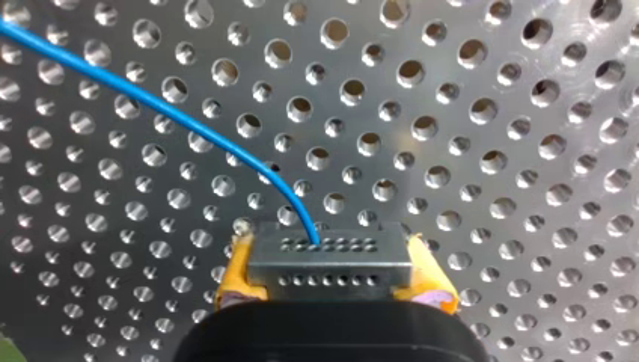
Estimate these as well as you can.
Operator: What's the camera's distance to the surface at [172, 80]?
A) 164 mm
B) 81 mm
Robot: A)
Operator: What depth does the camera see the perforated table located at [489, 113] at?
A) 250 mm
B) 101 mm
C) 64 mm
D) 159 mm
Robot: D)
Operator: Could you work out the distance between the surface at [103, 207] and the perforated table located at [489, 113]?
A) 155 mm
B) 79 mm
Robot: A)
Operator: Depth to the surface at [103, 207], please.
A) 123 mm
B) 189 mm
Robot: B)
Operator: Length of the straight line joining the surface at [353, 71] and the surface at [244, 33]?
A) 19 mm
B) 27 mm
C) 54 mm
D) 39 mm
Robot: D)
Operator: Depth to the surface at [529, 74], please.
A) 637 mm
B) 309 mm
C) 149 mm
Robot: C)
